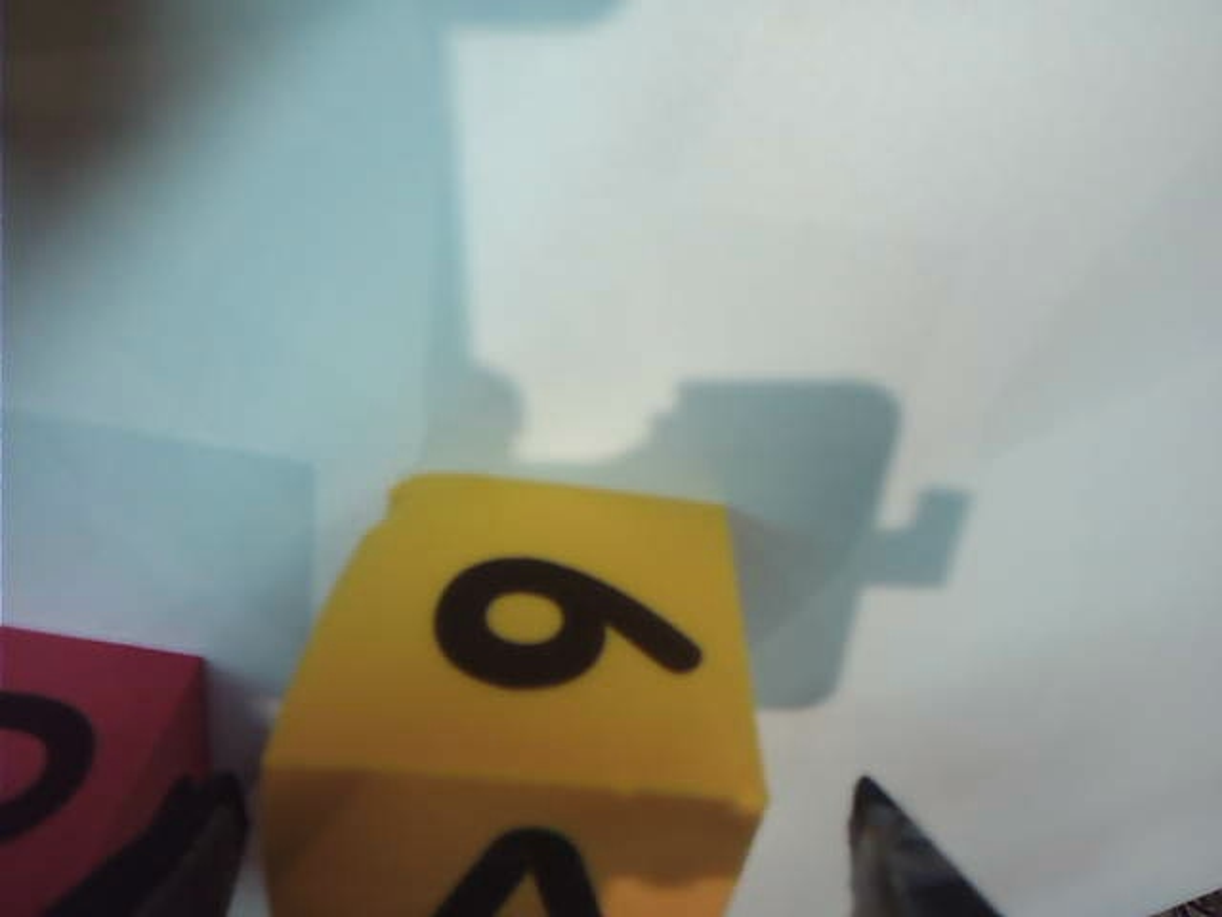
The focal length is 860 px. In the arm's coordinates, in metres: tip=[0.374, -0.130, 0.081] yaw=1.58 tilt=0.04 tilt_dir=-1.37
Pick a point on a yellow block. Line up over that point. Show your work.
Yellow block: pixel (520, 671)
Where the gripper would land: (542, 808)
Offset right in the image ≈ -0.003 m
Offset up in the image ≈ 0.015 m
Image right, in the arm's axes = (cos(yaw), sin(yaw)) = (cos(1.58), sin(1.58)) = (-0.009, 1.000)
Image up, in the arm's axes = (-sin(yaw), cos(yaw)) = (-1.000, -0.009)
Move = offset right × image right + offset up × image up = -0.003 × (-0.009, 1.000) + 0.015 × (-1.000, -0.009) = (-0.015, -0.003) m
Target = tip + move = (0.374, -0.130) + (-0.015, -0.003) = (0.359, -0.133) m
Length of the move = √((-0.015)² + (-0.003)²) = 0.015 m
Lined up to begin with (within 0.02 m)? 0.015 < 0.02, so yes
